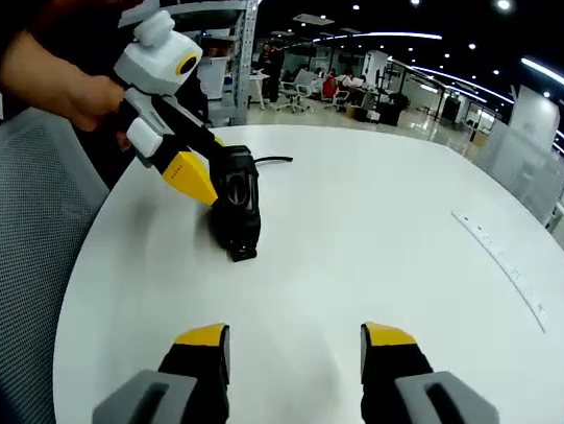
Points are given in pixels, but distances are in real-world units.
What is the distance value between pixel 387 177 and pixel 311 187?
17.3cm

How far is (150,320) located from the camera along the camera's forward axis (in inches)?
5.67

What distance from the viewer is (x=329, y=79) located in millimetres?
4289

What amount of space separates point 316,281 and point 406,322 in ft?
0.308

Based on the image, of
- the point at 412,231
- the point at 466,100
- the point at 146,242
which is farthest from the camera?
the point at 466,100

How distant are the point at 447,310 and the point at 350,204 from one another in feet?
0.628

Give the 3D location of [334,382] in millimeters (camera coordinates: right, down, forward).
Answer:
(35, 121, 119)

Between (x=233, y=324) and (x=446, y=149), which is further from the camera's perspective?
(x=446, y=149)

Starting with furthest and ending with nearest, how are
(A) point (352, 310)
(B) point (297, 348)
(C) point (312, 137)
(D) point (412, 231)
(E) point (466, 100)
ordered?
(E) point (466, 100), (C) point (312, 137), (D) point (412, 231), (A) point (352, 310), (B) point (297, 348)

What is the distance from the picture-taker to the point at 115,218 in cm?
23.7

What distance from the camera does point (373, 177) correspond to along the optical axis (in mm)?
380

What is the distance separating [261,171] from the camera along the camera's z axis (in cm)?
35.6

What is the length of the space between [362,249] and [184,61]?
0.894ft

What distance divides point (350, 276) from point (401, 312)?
6.3 cm

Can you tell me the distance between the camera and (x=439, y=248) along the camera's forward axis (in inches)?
9.38

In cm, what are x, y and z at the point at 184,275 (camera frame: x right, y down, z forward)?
(-9.2, 5.8, 18.6)

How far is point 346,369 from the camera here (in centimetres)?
12.7

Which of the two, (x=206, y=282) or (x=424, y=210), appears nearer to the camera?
(x=206, y=282)

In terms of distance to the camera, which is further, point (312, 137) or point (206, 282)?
point (312, 137)

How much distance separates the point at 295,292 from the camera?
0.182 metres

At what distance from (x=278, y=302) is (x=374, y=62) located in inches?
239.45

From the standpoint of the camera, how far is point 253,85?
3567 millimetres

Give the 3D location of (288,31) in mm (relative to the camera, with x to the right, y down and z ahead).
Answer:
(59, -4782, 4412)
